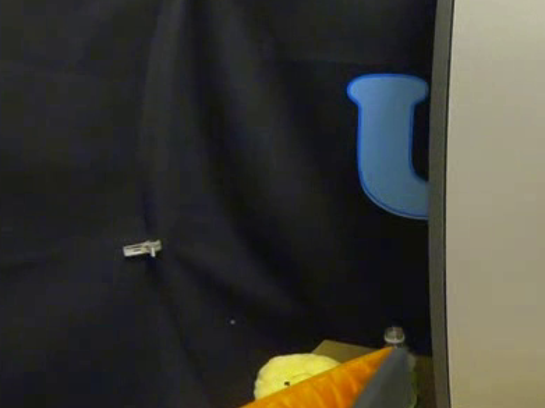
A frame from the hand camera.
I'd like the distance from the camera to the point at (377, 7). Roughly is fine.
78 centimetres
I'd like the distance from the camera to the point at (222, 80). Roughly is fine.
95 centimetres
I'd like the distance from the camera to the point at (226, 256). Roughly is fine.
107 centimetres
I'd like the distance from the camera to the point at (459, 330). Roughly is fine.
47 centimetres
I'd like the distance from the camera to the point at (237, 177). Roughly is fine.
101 centimetres
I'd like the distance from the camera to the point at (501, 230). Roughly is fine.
41 centimetres
